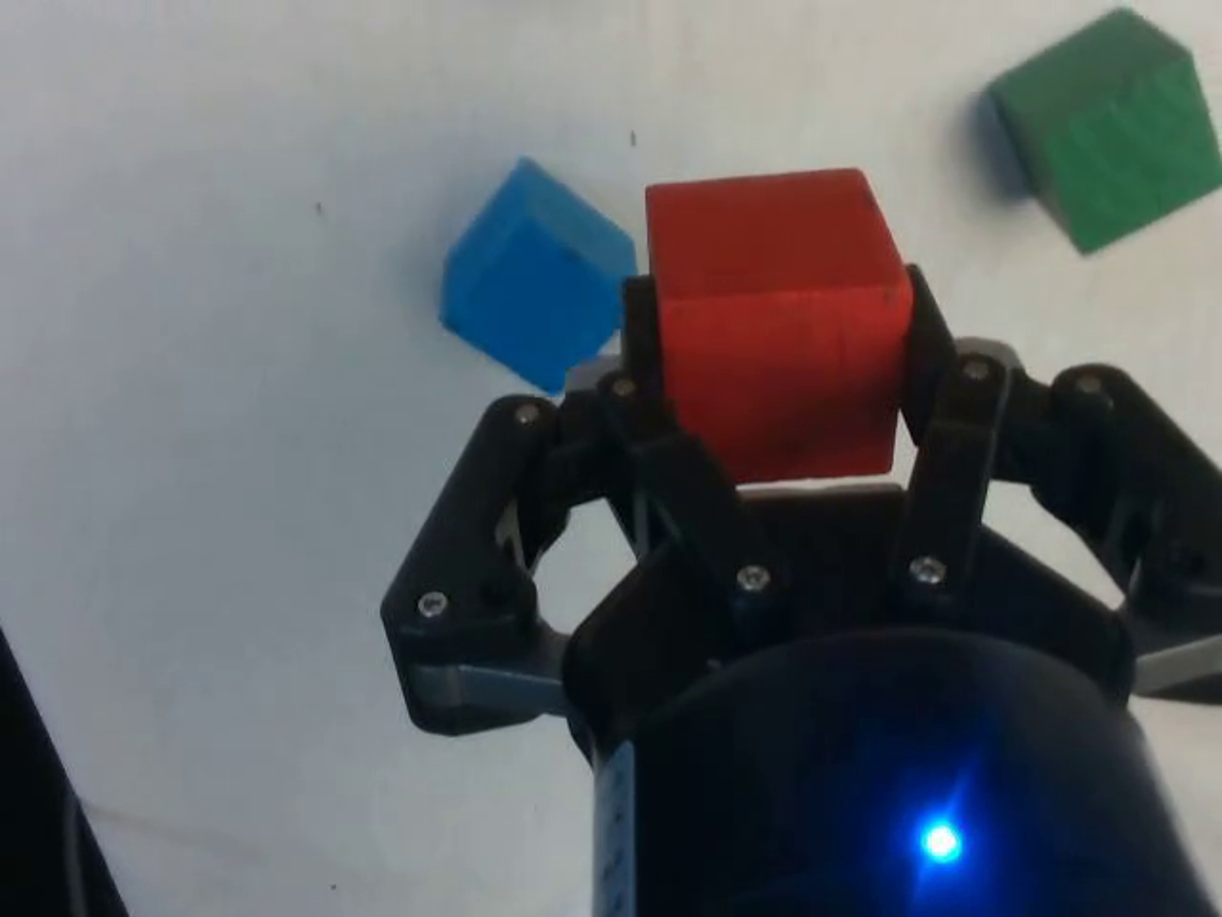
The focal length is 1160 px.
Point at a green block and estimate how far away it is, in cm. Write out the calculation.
Location: (1114, 128)
Edges: (1068, 39), (1161, 215)
Apparent span = sqrt((1161 - 1068)**2 + (215 - 39)**2) = 199 px
True span ~ 6.6 cm
Depth = focal length * true span / apparent span = 1160 * 6.6 / 199 = 38.5 cm
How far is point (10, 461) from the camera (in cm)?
47.4
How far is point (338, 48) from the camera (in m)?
0.381
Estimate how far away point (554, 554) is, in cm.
51.7
